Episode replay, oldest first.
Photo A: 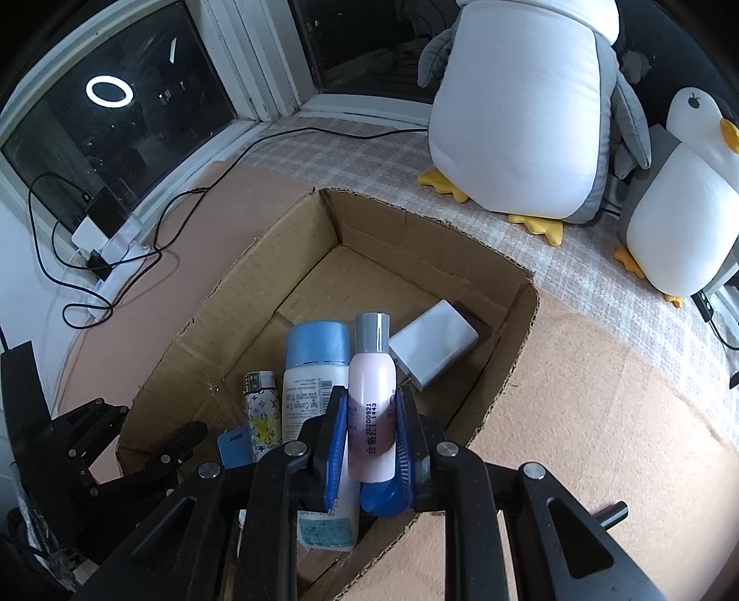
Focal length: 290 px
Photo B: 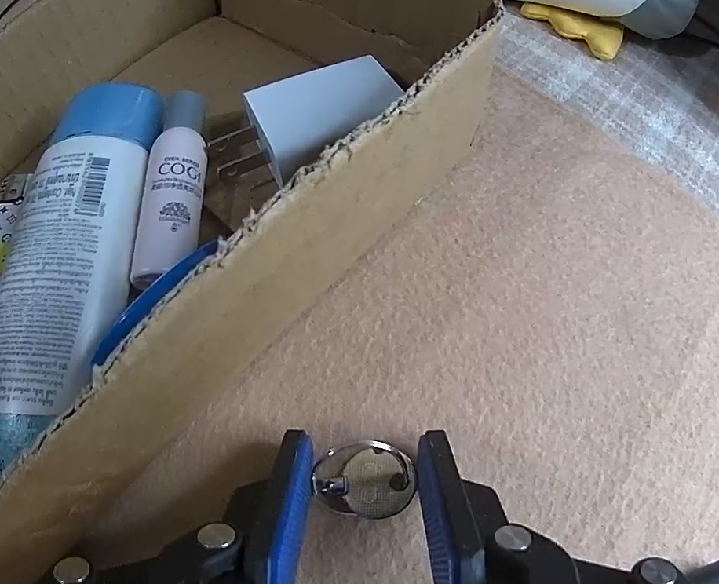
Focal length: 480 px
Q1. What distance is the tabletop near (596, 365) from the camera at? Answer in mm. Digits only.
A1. 136

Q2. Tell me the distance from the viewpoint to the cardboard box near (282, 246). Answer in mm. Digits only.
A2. 94

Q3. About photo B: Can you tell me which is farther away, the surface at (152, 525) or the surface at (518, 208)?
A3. surface at (518, 208)

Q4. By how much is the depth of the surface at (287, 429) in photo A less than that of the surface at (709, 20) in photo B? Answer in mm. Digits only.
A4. 65

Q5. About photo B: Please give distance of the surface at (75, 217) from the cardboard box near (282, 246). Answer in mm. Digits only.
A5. 79

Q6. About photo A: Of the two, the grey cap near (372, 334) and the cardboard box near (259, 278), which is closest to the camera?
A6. grey cap

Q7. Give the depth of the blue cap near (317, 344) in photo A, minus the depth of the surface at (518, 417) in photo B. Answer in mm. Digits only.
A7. 40

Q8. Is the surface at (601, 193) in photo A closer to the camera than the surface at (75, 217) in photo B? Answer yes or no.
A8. no

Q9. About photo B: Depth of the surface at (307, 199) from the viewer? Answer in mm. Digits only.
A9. 89

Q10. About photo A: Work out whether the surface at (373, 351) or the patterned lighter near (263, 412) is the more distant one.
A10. patterned lighter near (263, 412)

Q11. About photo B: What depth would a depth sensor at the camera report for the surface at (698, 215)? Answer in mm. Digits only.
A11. 156

